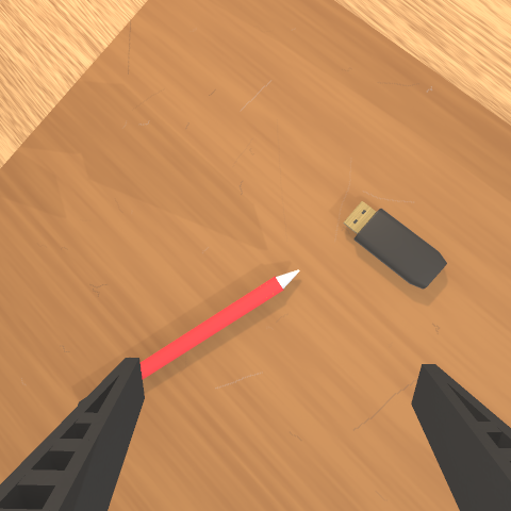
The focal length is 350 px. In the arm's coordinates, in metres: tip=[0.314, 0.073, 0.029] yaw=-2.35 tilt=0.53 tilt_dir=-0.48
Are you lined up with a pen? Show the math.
Pen: at (215, 324)
Spot straight below the gripper: (290, 348)
Error right in the image ≈ -0.038 m
Error up in the image ≈ 0.012 m
Image right, in the arm's axes = (cos(yaw), sin(yaw)) = (cos(-2.35), sin(-2.35)) = (-0.703, -0.711)
Image up, in the arm's axes = (-sin(yaw), cos(yaw)) = (0.711, -0.703)
Move = error right × image right + error up × image up = -0.038 × (-0.703, -0.711) + 0.012 × (0.711, -0.703) = (0.035, 0.019) m
Target = tip + move = (0.314, 0.073) + (0.035, 0.019) = (0.349, 0.092) m
Length of the move = √(0.035² + 0.019²) = 0.040 m
Lined up (within 0.02 m)? 0.040 ≥ 0.02, so no
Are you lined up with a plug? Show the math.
Plug: at (395, 245)
Spot straight below the gripper: (290, 348)
Error right in the image ≈ 0.050 m
Error up in the image ≈ 0.052 m
Image right, in the arm's axes = (cos(yaw), sin(yaw)) = (cos(-2.35), sin(-2.35)) = (-0.703, -0.711)
Image up, in the arm's axes = (-sin(yaw), cos(yaw)) = (0.711, -0.703)
Move = error right × image right + error up × image up = 0.050 × (-0.703, -0.711) + 0.052 × (0.711, -0.703) = (0.002, -0.072) m
Target = tip + move = (0.314, 0.073) + (0.002, -0.072) = (0.316, 0.001) m
Length of the move = √(0.002² + (-0.072)²) = 0.072 m
Lined up (within 0.02 m)? 0.072 ≥ 0.02, so no
